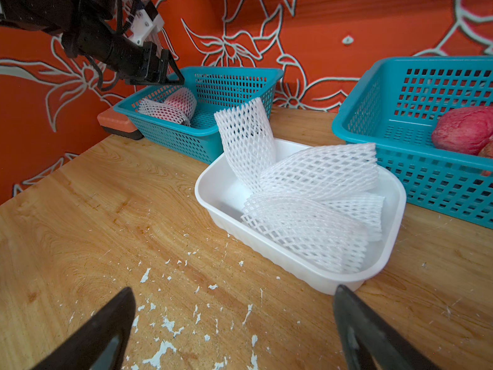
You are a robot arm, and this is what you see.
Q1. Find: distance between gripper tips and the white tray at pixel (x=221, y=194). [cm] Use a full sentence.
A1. The white tray at pixel (x=221, y=194) lies roughly 26.5 cm from the fingertips.

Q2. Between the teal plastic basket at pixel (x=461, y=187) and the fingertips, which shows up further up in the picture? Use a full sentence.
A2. The teal plastic basket at pixel (x=461, y=187) is further up in the picture.

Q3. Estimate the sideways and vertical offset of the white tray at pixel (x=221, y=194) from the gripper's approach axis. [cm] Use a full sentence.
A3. The in-plane displacement from the gripper axis to the white tray at pixel (x=221, y=194) amounts to 2.5 cm left and 9.6 cm down.

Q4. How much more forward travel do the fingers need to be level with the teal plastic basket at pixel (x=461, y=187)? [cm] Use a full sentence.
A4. Ignoring sideways offset, the teal plastic basket at pixel (x=461, y=187) is ahead of the fingertips along the gripper's pointing direction by 13.9 cm.

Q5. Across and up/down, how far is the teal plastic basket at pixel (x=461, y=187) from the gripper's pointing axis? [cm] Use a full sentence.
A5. In the gripper frame, pointing the fingers straight at the teal plastic basket at pixel (x=461, y=187) calls for a shift of 24.5 cm right and 2.4 cm down.

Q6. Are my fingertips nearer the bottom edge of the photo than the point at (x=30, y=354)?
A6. No.

